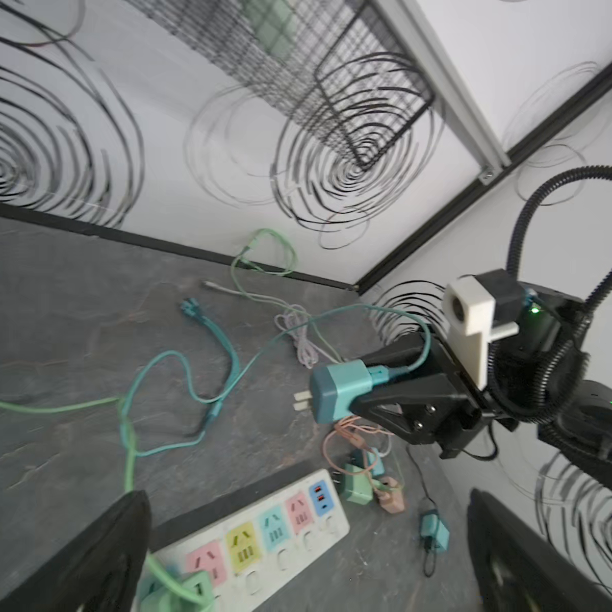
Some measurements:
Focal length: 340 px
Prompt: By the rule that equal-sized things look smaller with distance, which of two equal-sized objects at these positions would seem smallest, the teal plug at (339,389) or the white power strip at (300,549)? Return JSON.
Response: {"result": "the white power strip"}

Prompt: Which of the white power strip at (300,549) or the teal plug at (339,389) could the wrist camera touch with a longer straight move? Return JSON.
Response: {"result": "the white power strip"}

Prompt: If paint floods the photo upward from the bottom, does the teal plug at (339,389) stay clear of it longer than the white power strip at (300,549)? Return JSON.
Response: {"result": "yes"}

